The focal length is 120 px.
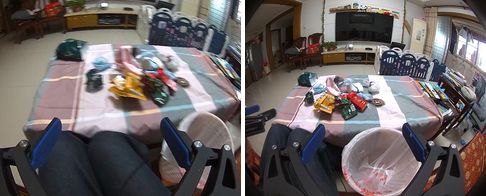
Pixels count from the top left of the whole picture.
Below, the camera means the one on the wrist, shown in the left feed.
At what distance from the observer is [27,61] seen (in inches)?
54.68

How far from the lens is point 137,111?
1.259ft

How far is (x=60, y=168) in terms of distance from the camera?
0.177m

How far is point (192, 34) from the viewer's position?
1.497 metres

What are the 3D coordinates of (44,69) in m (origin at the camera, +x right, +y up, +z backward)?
(-0.959, 0.344, -1.287)

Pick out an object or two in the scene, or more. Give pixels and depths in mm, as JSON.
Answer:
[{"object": "knees", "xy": [107, 155], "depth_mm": 227}, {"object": "desk", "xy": [95, 108], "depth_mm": 380}]

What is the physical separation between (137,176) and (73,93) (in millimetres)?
343

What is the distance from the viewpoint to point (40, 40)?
181.4 cm

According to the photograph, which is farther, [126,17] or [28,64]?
[126,17]

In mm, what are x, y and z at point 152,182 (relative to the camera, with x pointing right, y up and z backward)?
(69, -172, -196)

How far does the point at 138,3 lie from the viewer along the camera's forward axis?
207.8cm

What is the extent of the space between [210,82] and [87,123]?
625mm

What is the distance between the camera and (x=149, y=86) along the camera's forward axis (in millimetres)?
417

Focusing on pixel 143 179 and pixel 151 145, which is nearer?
pixel 143 179

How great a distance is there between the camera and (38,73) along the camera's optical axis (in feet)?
4.018

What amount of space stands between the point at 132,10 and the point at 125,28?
433 millimetres

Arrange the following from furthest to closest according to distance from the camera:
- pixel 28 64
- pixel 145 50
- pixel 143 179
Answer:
pixel 28 64, pixel 145 50, pixel 143 179

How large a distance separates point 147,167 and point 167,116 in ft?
0.651
